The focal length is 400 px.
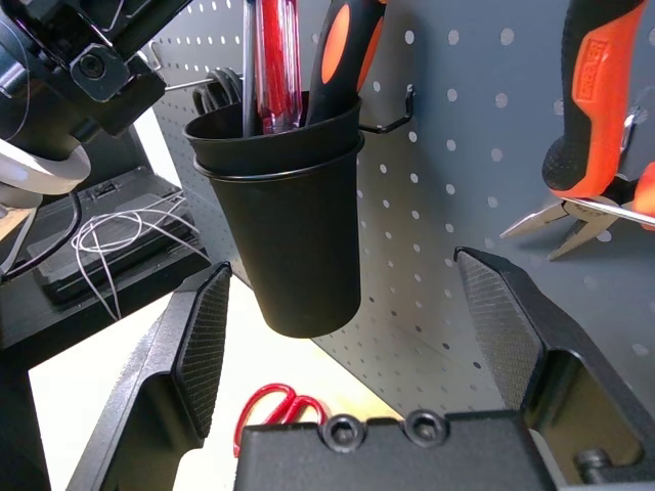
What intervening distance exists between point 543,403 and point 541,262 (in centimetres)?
11.8

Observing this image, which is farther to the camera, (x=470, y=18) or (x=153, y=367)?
(x=470, y=18)

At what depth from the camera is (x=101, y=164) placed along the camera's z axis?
1.160 m

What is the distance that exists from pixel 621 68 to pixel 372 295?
23.4cm

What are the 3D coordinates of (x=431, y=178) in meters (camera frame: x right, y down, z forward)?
(0.058, -0.035, 0.211)

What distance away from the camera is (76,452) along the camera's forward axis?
13.05 inches

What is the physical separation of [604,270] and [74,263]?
819mm

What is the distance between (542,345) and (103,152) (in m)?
1.296

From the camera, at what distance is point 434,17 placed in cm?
17.0

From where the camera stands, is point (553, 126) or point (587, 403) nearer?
point (587, 403)

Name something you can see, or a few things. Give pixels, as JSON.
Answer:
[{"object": "cup", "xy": [293, 225]}]

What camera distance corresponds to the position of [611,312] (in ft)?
0.559

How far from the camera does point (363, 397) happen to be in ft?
1.298

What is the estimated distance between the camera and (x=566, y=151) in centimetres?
11.0

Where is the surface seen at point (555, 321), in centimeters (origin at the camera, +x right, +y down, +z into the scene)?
(4.7, 1.5, 8.1)

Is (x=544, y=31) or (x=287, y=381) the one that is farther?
(x=287, y=381)

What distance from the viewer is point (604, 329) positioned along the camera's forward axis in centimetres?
17.6

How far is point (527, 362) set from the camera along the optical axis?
3.17 inches
